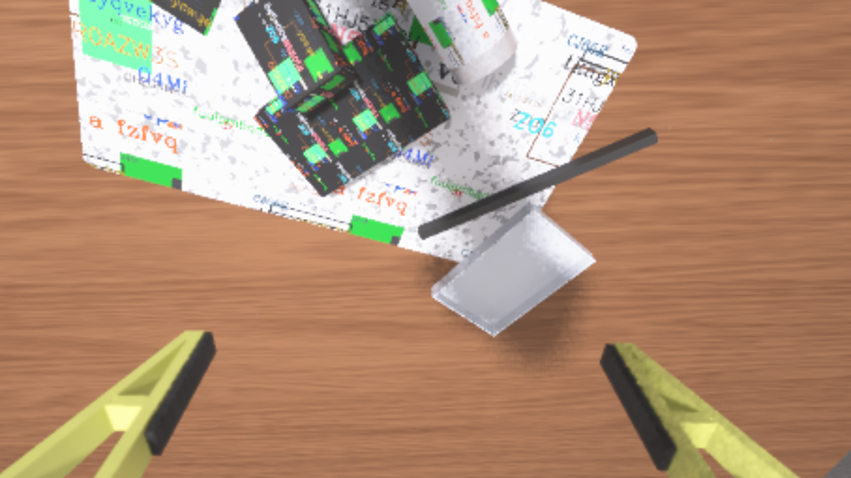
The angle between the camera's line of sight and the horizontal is 55 deg.
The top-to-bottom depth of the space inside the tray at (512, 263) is 0.014 meters.
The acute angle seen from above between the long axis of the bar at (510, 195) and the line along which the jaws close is 28 deg.
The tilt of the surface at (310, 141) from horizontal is 0 deg.
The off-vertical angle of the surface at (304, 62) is 62 deg.
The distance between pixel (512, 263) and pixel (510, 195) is 0.094 meters.
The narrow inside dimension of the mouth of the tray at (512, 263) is 0.097 meters.
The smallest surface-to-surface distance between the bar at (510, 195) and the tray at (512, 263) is 0.015 meters.
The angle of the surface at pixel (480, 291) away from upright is 90 deg.
